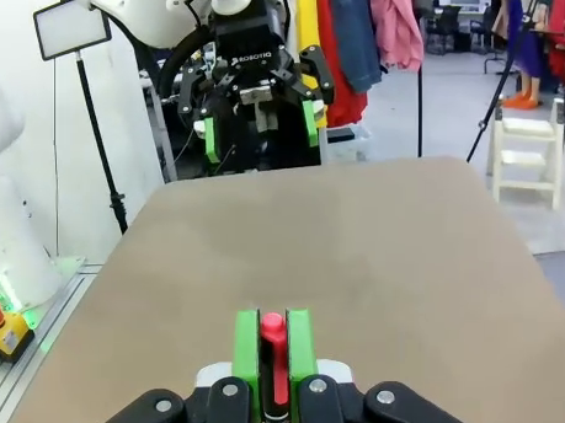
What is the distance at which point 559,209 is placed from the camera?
92.09 inches

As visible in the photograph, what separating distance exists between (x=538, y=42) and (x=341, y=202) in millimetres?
4059

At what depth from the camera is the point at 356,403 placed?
102 millimetres

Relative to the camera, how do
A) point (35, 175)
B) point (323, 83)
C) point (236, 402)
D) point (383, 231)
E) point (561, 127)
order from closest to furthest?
point (236, 402), point (323, 83), point (383, 231), point (35, 175), point (561, 127)

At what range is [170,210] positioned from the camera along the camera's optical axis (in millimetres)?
761

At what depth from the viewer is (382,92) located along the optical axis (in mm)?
4624

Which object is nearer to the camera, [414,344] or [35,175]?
[414,344]

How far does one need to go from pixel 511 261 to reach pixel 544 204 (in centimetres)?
231.0

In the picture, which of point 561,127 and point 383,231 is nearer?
point 383,231

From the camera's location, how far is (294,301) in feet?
1.682

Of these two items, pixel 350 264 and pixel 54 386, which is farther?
pixel 350 264

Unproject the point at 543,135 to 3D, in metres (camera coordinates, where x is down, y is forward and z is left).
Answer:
(-0.436, 2.252, -1.506)

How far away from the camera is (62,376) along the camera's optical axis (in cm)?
43.5

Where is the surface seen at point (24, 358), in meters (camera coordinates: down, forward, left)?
(0.254, 0.652, 0.444)

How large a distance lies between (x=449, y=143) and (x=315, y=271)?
2.921m

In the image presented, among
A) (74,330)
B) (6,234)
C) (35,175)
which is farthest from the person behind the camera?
(35,175)

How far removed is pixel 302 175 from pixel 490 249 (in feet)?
1.263

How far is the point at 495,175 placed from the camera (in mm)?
2400

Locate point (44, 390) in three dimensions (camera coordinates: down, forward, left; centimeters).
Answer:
(19.7, 41.6, 26.0)

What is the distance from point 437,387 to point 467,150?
296.9cm

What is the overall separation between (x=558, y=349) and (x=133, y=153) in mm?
1858

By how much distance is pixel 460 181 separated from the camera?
2.389 ft

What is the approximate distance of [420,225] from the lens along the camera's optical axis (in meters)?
0.620
